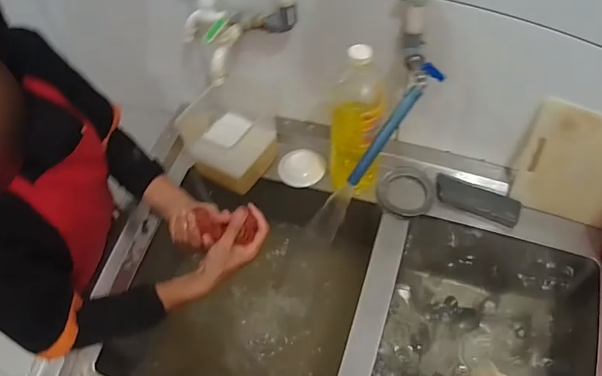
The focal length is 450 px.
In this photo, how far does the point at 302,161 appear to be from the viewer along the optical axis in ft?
2.838

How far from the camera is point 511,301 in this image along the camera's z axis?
34.05 inches

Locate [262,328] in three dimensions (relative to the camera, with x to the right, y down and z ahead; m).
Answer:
(-0.078, 0.276, 0.859)

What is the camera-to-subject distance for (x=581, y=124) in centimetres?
67.4

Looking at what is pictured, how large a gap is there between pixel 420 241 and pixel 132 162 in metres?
0.629

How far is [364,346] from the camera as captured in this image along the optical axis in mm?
676

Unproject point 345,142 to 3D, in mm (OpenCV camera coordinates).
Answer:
(73, -75, 744)

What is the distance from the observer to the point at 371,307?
0.710m

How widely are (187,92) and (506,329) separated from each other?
0.854 meters

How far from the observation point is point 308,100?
2.825 ft

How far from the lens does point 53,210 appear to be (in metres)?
0.549

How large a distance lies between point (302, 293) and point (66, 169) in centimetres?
52.6

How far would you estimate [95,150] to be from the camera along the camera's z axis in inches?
25.37

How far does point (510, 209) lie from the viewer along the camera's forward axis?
79.8cm

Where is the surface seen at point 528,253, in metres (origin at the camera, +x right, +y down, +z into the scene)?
(0.459, 0.123, 0.827)

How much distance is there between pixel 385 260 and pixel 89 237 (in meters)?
0.492
